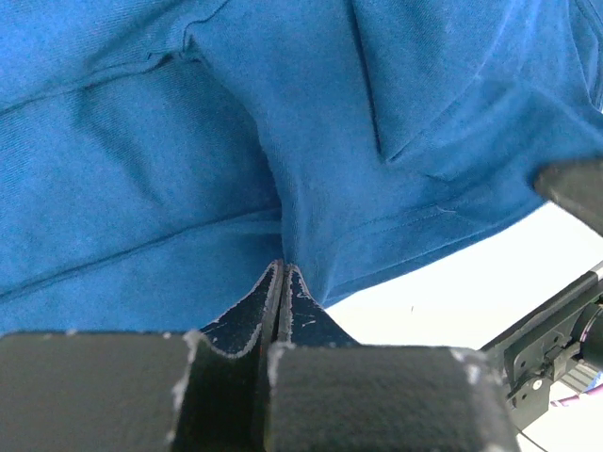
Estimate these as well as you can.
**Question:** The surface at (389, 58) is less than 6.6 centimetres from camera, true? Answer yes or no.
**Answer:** no

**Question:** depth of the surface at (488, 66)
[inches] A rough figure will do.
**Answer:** The surface at (488, 66) sits about 8 inches away.

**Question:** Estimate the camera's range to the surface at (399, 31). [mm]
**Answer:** Its depth is about 141 millimetres.

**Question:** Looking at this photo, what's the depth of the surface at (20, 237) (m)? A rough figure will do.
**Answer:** The camera is 0.13 metres from the surface at (20, 237).

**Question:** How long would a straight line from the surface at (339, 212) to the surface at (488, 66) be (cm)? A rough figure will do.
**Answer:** Around 12 centimetres, point to point.

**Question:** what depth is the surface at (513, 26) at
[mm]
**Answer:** Somewhere near 192 millimetres.

